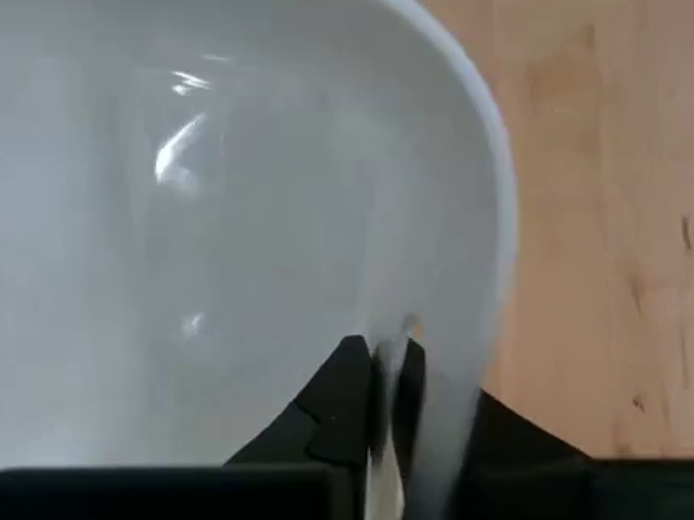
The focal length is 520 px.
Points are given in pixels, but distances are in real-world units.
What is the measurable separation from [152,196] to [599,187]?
181mm

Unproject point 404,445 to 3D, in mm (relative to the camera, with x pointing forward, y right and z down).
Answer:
(87, 10, 31)

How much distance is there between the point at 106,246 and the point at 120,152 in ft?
0.12

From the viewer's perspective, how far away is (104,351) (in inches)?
7.49

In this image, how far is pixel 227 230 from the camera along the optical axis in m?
0.20

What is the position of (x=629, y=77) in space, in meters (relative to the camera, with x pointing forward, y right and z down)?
(0.221, 0.119, -0.077)

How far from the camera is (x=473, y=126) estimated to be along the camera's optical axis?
21.2 centimetres

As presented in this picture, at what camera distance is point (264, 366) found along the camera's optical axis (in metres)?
0.19

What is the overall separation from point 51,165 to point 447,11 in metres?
0.18

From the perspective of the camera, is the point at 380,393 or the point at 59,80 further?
the point at 59,80

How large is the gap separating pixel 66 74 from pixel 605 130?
0.22 metres

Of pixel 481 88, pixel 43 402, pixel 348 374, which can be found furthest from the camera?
pixel 481 88

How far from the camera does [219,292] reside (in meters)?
0.20

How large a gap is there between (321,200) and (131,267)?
7.8 centimetres

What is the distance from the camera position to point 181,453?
0.600 feet

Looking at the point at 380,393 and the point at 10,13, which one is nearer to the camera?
the point at 380,393

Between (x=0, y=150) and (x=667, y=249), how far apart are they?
0.875 feet

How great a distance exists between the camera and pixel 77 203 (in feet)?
0.65

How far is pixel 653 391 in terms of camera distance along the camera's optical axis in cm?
20.2

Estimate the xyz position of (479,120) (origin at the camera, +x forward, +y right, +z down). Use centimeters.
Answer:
(21.3, 5.4, -5.7)

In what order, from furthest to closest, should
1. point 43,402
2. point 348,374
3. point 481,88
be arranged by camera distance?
1. point 481,88
2. point 43,402
3. point 348,374

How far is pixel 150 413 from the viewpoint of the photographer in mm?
186
